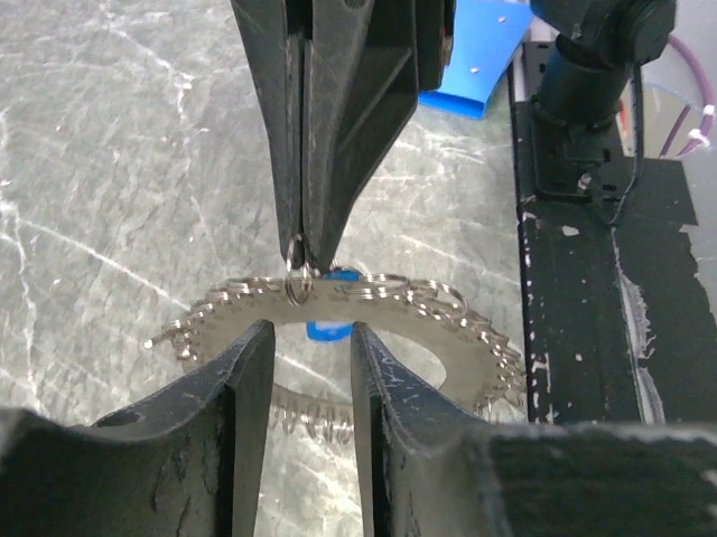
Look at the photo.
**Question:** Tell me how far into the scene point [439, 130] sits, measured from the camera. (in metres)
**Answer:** 0.434

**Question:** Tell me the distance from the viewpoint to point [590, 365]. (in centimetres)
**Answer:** 30.9

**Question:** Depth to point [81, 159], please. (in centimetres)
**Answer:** 43.6

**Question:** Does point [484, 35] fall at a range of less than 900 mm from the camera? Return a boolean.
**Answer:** true

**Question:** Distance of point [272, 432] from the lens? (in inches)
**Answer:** 11.6

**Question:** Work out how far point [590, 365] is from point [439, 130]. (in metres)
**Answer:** 0.234

